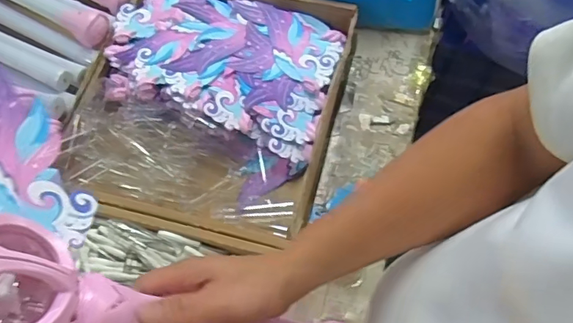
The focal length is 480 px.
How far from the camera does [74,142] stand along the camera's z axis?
2.027 ft

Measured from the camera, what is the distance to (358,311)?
58.4 centimetres

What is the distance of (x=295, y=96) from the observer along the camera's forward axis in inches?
26.06

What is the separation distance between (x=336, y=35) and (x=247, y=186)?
0.26m

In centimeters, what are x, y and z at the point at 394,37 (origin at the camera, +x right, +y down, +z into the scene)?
(16.6, -19.1, 75.1)

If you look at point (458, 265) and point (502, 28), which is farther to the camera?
point (502, 28)

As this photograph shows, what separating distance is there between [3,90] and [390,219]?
0.31 metres

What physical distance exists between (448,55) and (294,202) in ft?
1.85

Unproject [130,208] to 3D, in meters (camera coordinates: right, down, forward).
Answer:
(-0.194, 0.058, 0.583)

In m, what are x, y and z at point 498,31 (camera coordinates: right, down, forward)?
(0.355, -0.217, 0.822)

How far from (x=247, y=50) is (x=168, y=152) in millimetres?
185

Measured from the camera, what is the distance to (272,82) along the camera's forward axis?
666mm

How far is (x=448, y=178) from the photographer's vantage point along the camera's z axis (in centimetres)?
35.7

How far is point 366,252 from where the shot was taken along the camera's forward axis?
0.36 meters

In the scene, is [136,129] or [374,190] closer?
[374,190]

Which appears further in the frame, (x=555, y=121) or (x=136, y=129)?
(x=136, y=129)

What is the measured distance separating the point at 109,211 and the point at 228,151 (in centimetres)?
17.2

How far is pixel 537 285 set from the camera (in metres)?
0.24

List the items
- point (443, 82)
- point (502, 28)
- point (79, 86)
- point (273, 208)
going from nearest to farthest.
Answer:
point (273, 208) < point (79, 86) < point (502, 28) < point (443, 82)

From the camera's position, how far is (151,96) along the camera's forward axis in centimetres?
64.2

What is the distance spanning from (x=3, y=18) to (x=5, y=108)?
1.590 feet

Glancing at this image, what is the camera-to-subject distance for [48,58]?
0.69 meters

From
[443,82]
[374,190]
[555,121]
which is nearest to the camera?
[555,121]
